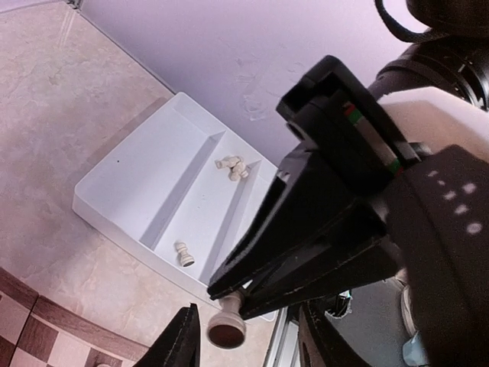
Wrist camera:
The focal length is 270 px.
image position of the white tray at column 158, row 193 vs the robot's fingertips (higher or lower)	higher
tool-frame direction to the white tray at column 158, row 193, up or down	down
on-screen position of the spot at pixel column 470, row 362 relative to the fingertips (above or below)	below
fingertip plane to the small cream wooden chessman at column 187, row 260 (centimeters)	16.8
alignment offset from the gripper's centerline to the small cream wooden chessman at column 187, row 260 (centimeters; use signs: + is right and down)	-6.7, 12.4
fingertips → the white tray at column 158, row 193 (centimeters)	26.6
